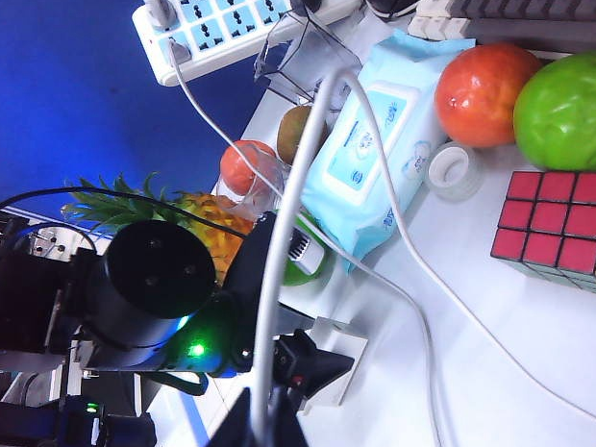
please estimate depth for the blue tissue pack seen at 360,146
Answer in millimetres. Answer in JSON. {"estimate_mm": 409}
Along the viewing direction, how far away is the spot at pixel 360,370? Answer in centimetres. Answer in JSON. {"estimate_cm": 39}
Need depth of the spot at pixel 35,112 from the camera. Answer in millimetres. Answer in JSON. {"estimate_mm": 550}
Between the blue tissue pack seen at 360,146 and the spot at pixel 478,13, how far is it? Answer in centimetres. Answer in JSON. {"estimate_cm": 14}
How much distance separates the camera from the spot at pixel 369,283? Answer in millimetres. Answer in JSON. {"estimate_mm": 409}
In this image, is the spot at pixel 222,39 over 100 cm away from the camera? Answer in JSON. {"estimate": false}
